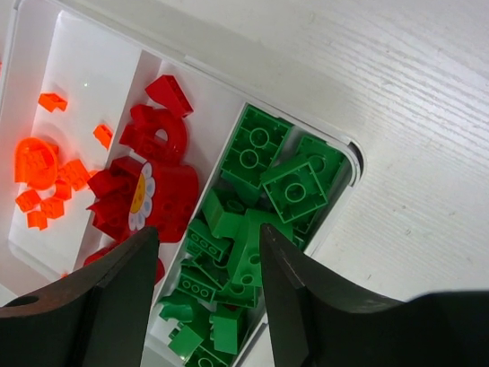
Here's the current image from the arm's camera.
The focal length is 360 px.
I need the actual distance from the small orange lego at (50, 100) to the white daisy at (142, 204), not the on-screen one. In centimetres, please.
roughly 12.3 cm
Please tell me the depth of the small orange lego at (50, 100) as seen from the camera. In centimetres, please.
Somewhere near 29.2 cm.
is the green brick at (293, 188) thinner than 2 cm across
no
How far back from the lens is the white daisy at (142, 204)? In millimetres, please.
257 mm or so.
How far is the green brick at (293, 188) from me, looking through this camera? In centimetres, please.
Roughly 22.7 cm.
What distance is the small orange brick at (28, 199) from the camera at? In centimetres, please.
33.1 cm from the camera.
